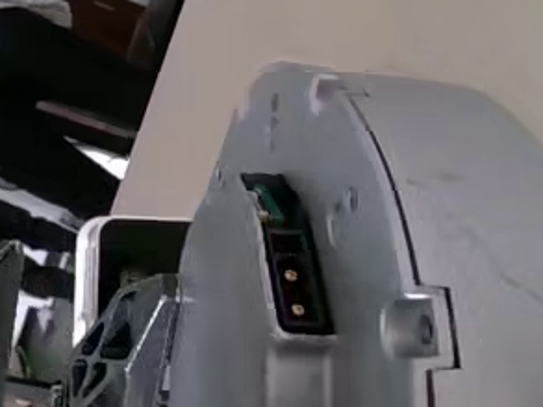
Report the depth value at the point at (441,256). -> 7.2 centimetres.
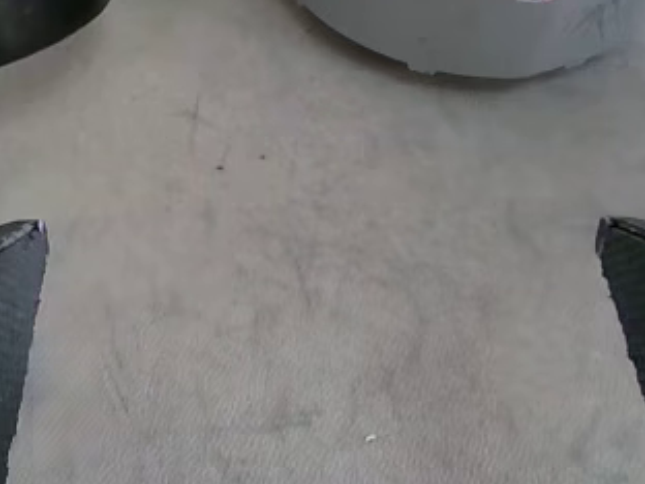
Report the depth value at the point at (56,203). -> 14.3 centimetres.
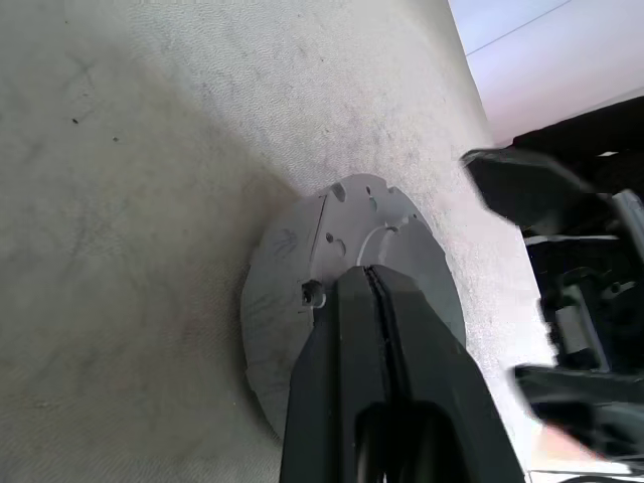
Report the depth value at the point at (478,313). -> 29.3 centimetres.
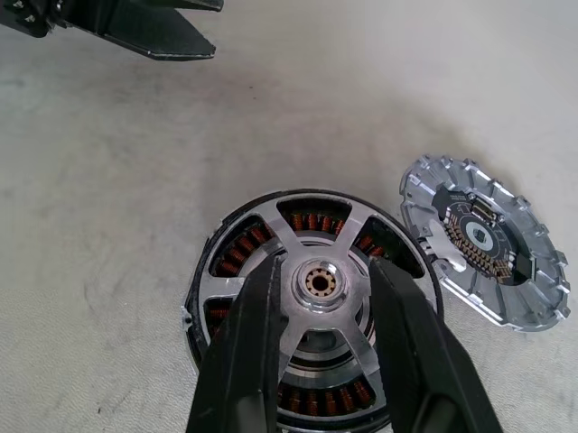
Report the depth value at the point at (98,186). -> 16.3 centimetres.
